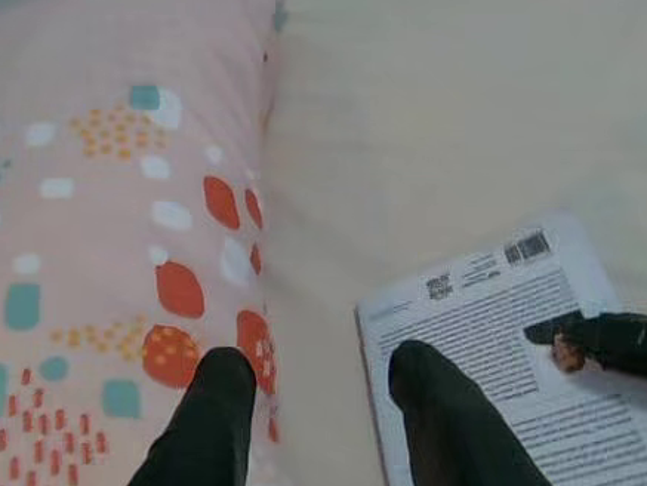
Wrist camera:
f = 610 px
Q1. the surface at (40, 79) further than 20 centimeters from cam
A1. Yes

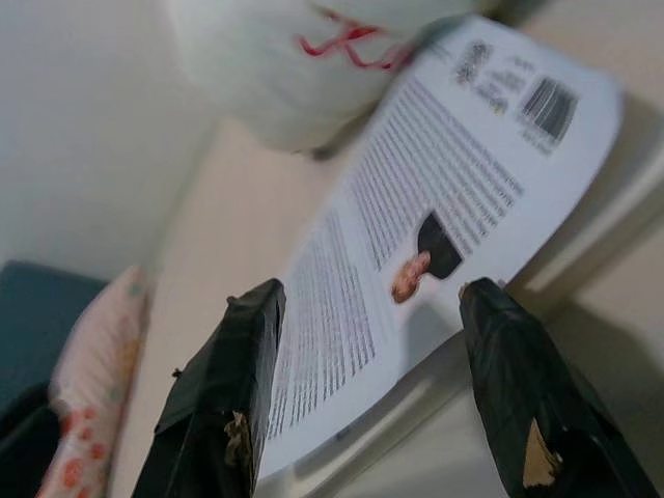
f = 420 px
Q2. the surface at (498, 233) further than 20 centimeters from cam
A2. No

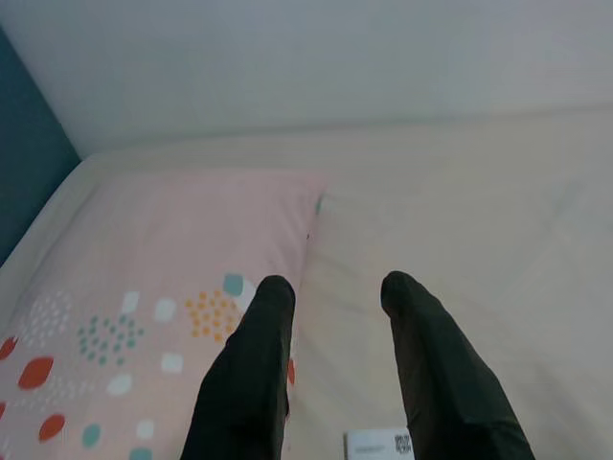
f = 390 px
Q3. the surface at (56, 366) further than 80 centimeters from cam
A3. No

